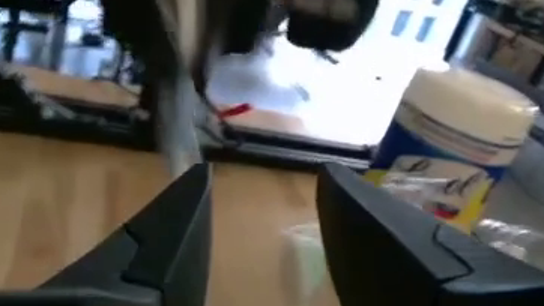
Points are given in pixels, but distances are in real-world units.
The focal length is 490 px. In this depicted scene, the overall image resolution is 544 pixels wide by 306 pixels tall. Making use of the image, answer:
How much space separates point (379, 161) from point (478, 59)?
12.223ft

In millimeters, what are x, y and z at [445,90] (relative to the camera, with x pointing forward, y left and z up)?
(405, -139, 51)

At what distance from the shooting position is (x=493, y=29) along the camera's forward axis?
3.713 metres

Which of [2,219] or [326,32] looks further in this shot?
[2,219]

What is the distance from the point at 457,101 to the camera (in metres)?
0.400

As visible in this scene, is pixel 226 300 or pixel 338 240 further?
pixel 226 300

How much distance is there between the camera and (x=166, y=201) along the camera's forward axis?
84 mm

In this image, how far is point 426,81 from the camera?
1.366ft

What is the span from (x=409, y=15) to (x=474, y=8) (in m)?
0.766

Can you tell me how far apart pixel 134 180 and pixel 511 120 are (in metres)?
0.353

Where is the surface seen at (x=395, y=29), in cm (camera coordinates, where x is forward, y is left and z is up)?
(469.3, -117.2, 118.7)

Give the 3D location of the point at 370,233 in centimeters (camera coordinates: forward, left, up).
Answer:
(8.2, -1.6, -1.3)

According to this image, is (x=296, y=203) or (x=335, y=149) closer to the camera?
(x=296, y=203)

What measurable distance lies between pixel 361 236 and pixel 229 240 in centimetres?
40.1

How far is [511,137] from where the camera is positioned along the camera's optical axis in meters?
0.406

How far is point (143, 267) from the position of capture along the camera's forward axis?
63mm

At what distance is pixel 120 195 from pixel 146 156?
0.274 ft

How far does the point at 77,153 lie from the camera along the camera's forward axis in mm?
512

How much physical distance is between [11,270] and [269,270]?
0.716 feet

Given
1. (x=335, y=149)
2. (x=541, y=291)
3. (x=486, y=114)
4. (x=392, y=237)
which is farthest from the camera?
(x=335, y=149)

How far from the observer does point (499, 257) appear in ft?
0.232

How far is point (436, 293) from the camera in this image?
64mm

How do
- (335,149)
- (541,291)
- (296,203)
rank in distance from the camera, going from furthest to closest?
(335,149), (296,203), (541,291)
